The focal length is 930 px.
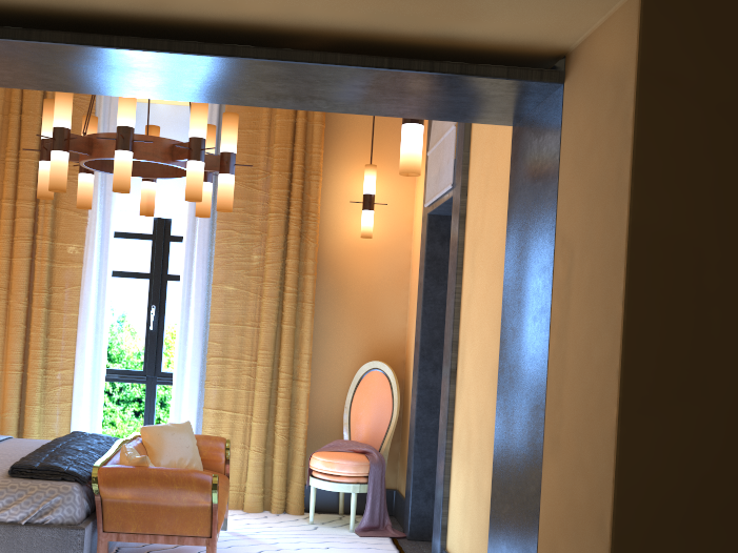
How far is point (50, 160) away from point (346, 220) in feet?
8.54

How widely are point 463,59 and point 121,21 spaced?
1.03m

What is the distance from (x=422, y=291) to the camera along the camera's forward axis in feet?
20.4

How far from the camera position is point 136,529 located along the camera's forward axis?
448 cm

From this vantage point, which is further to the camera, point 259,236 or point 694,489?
point 259,236

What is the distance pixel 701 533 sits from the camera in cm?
220

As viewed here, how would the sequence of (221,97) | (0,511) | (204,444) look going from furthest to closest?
(204,444)
(0,511)
(221,97)

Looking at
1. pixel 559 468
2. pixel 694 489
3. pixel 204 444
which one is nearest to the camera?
pixel 694 489

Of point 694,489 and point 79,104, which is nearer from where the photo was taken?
point 694,489

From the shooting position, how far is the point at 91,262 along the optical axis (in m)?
6.61

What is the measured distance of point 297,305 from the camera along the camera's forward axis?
6782mm

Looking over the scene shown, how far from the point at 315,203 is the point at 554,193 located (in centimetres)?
408

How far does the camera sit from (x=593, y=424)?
2.35 metres

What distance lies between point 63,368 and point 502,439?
4.29 meters

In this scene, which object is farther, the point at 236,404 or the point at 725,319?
the point at 236,404

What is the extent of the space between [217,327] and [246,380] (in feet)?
1.44

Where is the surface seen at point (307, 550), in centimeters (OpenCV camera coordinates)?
(-37, 166, 558)

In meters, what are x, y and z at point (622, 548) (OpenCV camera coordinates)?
(0.59, 0.63, 2.18)

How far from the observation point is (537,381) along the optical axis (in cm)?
284

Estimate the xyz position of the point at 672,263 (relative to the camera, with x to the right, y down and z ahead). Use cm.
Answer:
(71, -3, 223)

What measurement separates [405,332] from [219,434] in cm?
157

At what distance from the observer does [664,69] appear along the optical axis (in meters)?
2.25

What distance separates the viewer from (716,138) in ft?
7.40
